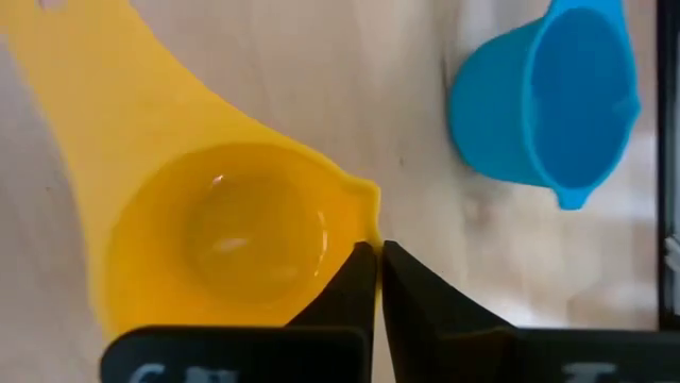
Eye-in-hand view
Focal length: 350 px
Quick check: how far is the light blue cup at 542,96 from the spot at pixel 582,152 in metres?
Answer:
0.043
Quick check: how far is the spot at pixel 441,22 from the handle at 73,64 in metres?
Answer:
0.165
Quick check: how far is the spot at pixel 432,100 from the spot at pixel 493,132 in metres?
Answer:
0.039
